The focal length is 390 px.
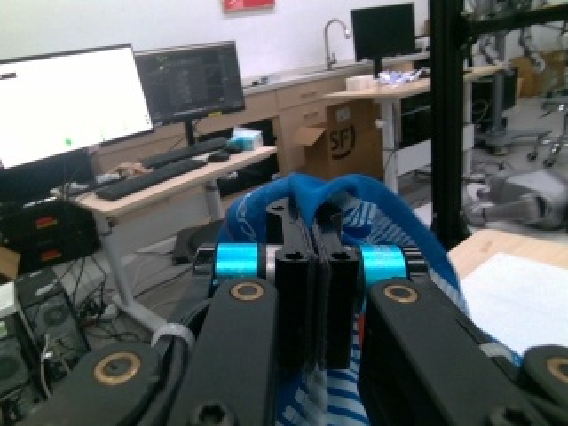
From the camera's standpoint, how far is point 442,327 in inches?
2.55

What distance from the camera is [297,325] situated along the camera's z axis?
3.50 inches

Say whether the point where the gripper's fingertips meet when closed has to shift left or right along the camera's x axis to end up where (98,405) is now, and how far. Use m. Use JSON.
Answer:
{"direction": "left", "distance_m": 0.028}

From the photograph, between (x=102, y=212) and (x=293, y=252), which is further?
(x=102, y=212)

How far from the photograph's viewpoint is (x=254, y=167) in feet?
9.238

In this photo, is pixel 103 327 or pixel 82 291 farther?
pixel 82 291

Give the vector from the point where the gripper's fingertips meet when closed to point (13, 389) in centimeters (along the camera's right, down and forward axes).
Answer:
(-83.6, 53.8, 101.4)

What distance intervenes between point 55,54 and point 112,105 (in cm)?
25.4

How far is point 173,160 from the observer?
1648 millimetres

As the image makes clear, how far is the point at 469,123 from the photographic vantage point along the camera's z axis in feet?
8.453

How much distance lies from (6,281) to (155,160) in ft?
3.613

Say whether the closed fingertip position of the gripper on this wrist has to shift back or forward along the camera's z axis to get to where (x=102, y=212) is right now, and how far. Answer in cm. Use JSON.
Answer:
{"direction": "forward", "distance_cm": 107.1}

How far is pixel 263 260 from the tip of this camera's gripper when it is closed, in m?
0.025

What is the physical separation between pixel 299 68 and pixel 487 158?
5.605ft

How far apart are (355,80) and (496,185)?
1.001 m

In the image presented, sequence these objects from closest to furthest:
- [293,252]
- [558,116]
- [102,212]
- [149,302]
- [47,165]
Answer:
[293,252]
[102,212]
[149,302]
[47,165]
[558,116]

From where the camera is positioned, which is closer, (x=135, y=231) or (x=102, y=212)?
(x=102, y=212)

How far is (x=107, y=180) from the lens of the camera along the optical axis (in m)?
1.484

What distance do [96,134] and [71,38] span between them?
1.401 m

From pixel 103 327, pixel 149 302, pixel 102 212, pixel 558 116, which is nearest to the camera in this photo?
pixel 102 212

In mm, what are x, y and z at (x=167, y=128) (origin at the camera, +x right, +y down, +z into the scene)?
(-715, -518, 2320)

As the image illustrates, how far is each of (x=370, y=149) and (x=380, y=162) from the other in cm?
14.2

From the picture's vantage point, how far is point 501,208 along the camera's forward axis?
1.933m

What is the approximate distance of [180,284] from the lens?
196.8 cm

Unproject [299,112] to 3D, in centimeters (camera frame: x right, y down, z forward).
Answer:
(10.9, -74.5, 286.6)

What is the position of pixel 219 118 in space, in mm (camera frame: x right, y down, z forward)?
(-434, -634, 2545)

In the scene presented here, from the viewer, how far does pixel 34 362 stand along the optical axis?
1.193m
